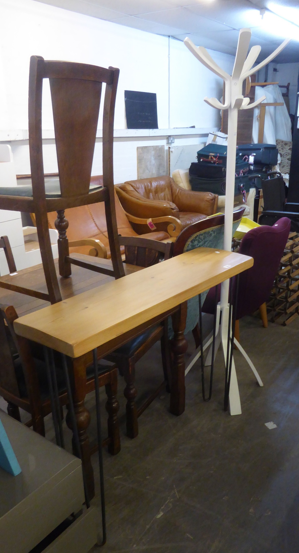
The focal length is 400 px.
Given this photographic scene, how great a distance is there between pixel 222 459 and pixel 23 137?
2896 mm

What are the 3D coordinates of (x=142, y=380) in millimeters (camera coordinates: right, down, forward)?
(-44, 610, 2324)

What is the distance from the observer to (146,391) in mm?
2219

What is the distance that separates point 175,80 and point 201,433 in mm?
4825

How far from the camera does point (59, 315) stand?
1.22m

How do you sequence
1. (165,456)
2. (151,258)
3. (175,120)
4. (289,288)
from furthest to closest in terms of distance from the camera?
(175,120) → (289,288) → (151,258) → (165,456)

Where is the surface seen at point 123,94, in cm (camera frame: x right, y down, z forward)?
(-30, -208, 452)

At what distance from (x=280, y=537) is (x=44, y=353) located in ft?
3.44

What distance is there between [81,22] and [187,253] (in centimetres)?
329

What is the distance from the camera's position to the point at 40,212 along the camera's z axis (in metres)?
1.27

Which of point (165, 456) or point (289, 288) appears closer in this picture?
point (165, 456)

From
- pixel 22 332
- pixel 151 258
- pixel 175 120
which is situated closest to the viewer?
pixel 22 332

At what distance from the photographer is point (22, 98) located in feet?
11.4

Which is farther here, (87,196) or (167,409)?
(167,409)

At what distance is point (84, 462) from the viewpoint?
1.44 meters

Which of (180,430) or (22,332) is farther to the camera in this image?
(180,430)

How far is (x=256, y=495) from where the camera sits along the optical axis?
5.10 feet

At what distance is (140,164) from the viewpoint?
4965 millimetres

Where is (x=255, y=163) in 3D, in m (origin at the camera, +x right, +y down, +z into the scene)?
(1.53, -1.63, 5.69)

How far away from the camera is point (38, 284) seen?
5.32 ft

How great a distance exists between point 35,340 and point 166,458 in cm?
95

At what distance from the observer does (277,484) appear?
5.27ft

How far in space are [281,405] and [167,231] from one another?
2.15m
